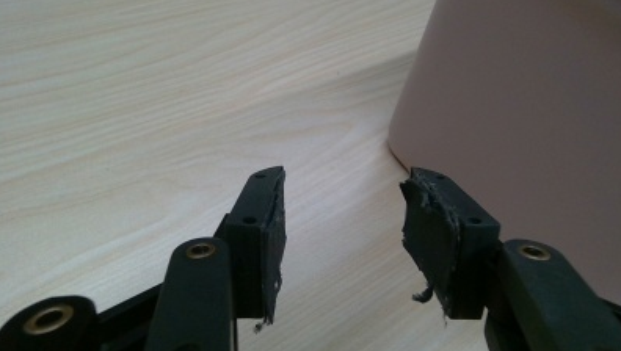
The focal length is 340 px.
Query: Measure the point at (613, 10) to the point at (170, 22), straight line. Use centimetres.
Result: 27.9 cm
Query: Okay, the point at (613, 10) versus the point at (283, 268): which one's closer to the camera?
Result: the point at (613, 10)
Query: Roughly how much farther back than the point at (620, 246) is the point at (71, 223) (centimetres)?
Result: 6.0 cm
